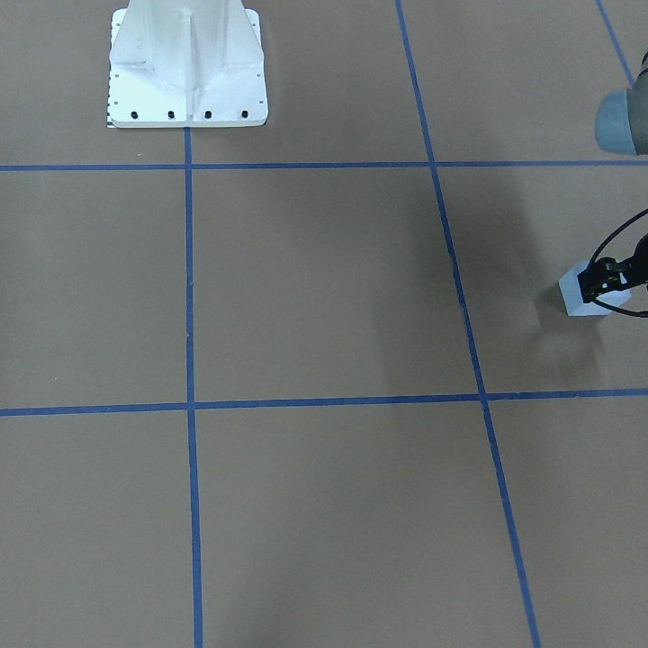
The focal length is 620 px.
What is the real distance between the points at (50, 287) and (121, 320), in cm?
11.7
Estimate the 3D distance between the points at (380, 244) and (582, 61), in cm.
57.4
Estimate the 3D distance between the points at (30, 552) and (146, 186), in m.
0.55
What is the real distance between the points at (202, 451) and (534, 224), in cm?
63.3
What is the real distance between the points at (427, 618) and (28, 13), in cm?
115.8
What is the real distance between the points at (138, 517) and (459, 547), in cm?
40.2
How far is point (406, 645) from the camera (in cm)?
72.7
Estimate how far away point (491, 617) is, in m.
0.74
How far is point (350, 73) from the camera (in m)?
1.10
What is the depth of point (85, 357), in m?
0.85
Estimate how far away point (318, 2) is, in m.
1.17
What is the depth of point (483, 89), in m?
1.10
